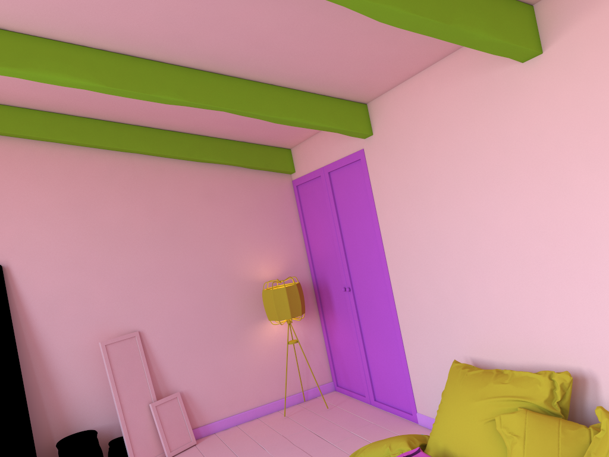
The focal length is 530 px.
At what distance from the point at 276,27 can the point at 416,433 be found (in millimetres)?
3527

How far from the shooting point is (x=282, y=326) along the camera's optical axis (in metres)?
6.14

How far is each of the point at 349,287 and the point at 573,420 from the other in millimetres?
2620

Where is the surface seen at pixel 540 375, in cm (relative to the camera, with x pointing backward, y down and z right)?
(-316, 84, 141)

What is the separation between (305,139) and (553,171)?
10.4 ft

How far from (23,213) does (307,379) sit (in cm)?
354

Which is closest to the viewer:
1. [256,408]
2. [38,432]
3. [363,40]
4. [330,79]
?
[363,40]

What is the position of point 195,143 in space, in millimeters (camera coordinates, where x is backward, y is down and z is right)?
(-5761, -992, -1186)

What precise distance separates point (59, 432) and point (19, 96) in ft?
10.5

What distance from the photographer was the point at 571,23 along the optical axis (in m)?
2.81

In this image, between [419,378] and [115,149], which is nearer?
[419,378]

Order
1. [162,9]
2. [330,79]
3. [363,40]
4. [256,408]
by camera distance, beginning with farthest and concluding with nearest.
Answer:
[256,408]
[330,79]
[363,40]
[162,9]

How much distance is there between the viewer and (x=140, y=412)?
5249 millimetres

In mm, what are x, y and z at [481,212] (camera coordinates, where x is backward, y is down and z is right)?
(-3649, -155, 1224)

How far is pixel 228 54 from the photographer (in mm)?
3770

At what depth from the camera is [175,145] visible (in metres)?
5.67

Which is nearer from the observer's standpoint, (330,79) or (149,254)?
(330,79)

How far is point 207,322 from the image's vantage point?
5.79 metres

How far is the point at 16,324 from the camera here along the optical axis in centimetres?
504

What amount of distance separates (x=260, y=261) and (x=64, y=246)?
6.78 feet

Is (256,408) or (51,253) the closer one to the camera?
(51,253)

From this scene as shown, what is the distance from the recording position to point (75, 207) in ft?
17.5

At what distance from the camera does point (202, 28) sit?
3401 millimetres
